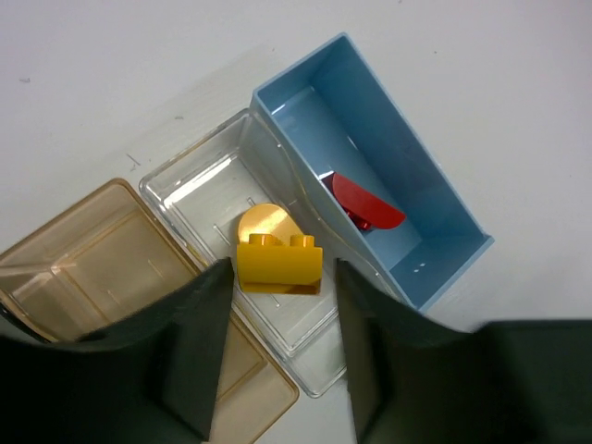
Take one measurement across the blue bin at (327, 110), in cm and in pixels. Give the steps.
True span ≈ 8.0 cm
Edges: (320, 214), (420, 142)
Span in pixels = √((420 - 320)² + (214 - 142)²) = 123 px
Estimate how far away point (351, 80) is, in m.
0.25
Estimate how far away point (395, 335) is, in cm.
7.1
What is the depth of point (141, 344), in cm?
6.5
